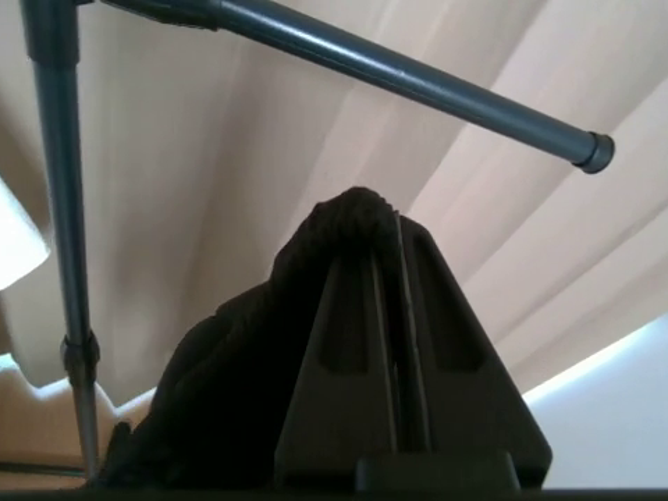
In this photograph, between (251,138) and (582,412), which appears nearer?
(251,138)

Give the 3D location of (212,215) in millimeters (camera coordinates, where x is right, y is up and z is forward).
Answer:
(-179, 53, 685)

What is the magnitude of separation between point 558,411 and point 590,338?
22.2 centimetres

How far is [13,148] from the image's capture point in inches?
22.60

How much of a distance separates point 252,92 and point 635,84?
1.433 ft

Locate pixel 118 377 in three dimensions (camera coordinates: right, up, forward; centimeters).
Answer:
(-49.1, -29.2, 105.6)

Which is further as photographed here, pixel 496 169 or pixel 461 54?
pixel 496 169

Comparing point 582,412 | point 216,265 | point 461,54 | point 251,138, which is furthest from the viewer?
point 582,412

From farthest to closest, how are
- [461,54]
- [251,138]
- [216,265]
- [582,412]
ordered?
[582,412] → [216,265] → [251,138] → [461,54]

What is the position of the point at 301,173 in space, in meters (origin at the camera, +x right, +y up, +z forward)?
(-0.041, 0.104, 0.612)

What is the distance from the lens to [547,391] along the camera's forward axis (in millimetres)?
1109

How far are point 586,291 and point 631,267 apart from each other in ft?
0.286

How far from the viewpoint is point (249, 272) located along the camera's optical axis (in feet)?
2.573

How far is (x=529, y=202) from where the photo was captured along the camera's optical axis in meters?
0.641

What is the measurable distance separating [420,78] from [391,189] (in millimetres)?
407

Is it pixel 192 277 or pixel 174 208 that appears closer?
pixel 174 208

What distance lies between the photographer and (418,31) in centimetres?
46.4

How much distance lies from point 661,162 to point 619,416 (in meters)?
0.589

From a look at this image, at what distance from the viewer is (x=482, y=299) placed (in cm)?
83.3

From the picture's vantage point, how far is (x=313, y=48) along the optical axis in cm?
20.9

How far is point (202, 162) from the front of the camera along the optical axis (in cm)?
60.4

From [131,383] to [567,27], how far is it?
1.109 m

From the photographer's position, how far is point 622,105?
0.517m
